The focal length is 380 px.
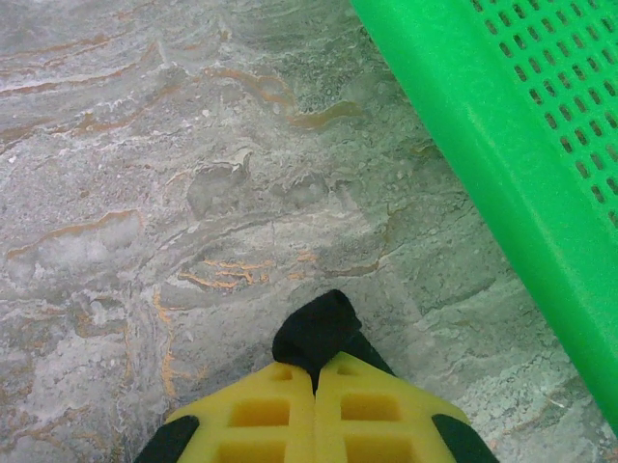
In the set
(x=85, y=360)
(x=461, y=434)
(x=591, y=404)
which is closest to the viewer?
(x=461, y=434)

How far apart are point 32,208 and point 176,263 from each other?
0.077 m

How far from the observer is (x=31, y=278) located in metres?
0.176

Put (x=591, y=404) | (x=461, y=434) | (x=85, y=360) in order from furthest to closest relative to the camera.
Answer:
(x=85, y=360)
(x=591, y=404)
(x=461, y=434)

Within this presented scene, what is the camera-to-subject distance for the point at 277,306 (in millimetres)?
165

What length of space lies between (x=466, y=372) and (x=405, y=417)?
0.346ft

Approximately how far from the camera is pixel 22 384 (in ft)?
0.566

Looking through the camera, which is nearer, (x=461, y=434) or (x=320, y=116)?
(x=461, y=434)

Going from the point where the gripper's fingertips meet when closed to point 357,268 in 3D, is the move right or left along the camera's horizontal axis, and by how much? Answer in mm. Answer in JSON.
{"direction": "right", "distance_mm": 19}

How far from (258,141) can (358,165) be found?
4.6 cm

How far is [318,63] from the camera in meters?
0.170

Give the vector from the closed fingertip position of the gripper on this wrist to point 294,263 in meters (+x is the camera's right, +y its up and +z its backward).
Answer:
(-0.008, 0.021, -0.072)

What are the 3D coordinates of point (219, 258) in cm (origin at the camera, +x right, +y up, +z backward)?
(-4.0, -1.2, -16.8)

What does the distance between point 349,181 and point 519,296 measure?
8.6 cm

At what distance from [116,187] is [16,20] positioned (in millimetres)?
100

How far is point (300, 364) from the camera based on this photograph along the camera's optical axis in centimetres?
8.5

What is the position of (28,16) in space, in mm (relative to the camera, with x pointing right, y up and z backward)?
(-139, 106, -184)

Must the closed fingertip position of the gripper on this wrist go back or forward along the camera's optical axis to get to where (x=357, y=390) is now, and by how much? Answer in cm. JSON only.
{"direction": "back", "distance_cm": 2.1}

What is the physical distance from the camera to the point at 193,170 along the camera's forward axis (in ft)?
0.564

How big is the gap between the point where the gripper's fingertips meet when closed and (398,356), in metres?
0.077

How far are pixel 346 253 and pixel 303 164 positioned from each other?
0.143 feet

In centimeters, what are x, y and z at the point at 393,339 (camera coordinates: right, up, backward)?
(3.5, -4.5, -15.9)

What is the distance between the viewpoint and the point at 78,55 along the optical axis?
0.593ft

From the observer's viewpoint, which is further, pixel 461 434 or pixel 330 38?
pixel 330 38

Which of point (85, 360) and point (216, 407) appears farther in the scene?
point (85, 360)

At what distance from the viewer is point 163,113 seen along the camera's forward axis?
175 mm

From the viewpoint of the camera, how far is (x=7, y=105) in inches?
7.18
